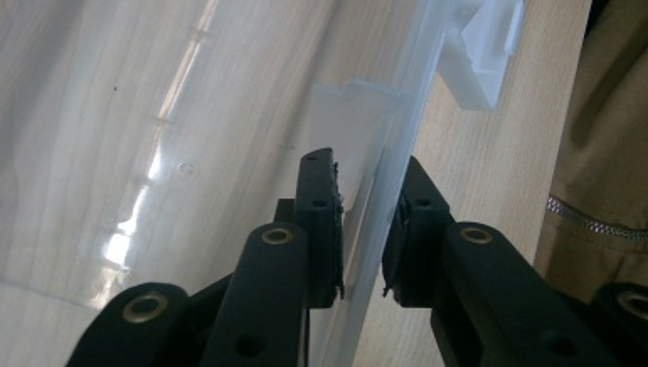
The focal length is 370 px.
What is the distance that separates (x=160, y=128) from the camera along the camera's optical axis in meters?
0.173

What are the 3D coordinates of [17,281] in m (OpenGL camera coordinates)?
(-0.135, -0.043, -0.161)

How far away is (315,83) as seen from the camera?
0.179m

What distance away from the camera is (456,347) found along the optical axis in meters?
0.061

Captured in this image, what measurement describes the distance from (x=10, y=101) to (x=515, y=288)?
0.218m

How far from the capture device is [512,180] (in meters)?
0.178

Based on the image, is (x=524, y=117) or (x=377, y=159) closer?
(x=377, y=159)

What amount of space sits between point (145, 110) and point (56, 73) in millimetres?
46

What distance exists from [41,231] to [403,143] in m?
0.174

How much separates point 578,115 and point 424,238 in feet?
0.668

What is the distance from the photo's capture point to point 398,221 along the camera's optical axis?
0.225 ft

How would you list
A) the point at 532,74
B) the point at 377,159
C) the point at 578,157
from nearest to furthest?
the point at 377,159 < the point at 532,74 < the point at 578,157

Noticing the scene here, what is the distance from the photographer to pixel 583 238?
0.203 meters

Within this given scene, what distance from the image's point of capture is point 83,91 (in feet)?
0.569

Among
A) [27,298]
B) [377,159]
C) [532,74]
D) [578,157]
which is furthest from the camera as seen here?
[578,157]

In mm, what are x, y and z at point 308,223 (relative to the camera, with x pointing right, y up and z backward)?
(-3, -7, -67)

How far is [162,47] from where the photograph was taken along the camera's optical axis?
0.178 m

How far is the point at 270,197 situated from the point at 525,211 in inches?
4.89

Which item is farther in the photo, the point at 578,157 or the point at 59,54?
the point at 578,157

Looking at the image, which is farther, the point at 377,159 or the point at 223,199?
the point at 223,199

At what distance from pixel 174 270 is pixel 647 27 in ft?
1.019

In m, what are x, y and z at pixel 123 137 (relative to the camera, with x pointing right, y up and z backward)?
(-0.094, 0.022, -0.171)

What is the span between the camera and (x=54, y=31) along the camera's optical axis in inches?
6.96
